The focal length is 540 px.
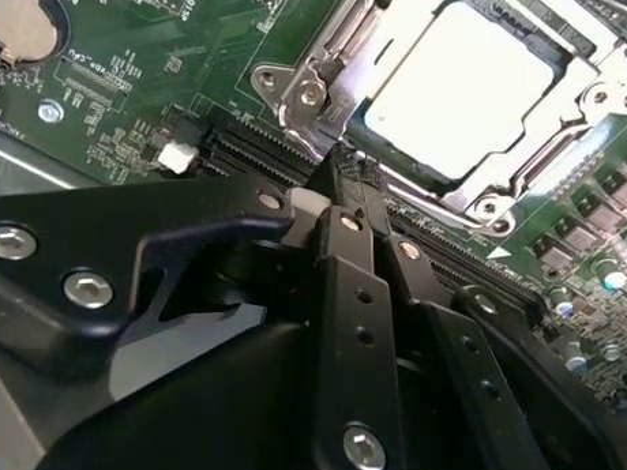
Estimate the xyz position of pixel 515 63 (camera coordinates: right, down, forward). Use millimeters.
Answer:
(55, -47, 146)

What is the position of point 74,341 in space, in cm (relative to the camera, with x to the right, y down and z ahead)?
(-2.9, 1.3, 6.5)

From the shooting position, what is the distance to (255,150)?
0.553 feet

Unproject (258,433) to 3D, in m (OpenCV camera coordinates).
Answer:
(-0.007, 0.025, 0.067)

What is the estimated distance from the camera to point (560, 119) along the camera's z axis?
0.161 m

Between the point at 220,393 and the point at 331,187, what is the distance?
7.8 cm

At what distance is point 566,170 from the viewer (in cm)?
17.3

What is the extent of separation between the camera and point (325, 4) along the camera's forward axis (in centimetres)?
14.6

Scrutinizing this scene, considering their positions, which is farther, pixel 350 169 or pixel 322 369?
pixel 350 169

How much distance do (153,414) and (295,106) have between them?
11.3 centimetres

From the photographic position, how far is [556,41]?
0.469ft

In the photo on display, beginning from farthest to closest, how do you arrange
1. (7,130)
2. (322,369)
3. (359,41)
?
(7,130)
(359,41)
(322,369)

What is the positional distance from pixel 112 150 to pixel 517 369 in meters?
0.137

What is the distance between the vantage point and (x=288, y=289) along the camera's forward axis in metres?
0.114

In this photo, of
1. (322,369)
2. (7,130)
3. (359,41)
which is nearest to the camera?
(322,369)

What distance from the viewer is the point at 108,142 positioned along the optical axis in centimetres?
17.3

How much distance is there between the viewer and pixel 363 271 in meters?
0.100

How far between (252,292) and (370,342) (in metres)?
0.035

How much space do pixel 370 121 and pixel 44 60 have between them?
97 millimetres

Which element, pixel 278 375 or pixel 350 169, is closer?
pixel 278 375

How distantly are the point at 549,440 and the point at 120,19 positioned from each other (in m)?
0.147

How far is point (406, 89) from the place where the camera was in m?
0.151

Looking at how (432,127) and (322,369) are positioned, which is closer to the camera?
(322,369)
